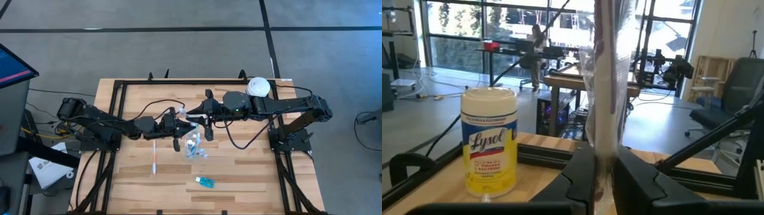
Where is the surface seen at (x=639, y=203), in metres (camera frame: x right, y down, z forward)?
(0.019, 0.027, 0.064)

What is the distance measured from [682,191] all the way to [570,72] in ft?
7.026

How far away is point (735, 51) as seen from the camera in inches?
152.09

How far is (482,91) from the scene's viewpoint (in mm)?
465

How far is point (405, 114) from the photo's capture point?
10.217 feet

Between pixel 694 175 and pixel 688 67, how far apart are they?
4.521 ft

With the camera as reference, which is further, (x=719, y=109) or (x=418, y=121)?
(x=418, y=121)

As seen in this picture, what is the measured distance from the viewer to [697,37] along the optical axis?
13.151ft

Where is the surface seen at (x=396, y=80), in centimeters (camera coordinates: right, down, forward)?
(-290.5, -44.6, 390.7)

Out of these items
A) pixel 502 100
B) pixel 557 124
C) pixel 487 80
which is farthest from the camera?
pixel 487 80

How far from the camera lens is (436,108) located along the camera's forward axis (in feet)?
11.276

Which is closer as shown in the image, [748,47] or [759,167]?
[759,167]

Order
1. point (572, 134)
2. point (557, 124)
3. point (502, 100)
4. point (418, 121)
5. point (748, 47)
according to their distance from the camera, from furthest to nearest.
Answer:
point (748, 47)
point (418, 121)
point (572, 134)
point (557, 124)
point (502, 100)

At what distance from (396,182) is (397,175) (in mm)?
16

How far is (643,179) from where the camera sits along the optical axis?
0.224 feet

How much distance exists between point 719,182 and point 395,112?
378.9 cm

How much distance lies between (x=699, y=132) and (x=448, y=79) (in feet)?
15.154

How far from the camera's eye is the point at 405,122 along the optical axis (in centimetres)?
286.6

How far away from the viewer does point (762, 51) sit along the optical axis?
3722 millimetres

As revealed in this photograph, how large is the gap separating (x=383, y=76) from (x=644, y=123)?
3562 millimetres

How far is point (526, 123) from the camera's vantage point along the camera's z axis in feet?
9.782

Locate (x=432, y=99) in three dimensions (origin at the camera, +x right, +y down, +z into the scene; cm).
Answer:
(-224.7, -12.4, 377.3)

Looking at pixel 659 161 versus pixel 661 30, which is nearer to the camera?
pixel 659 161
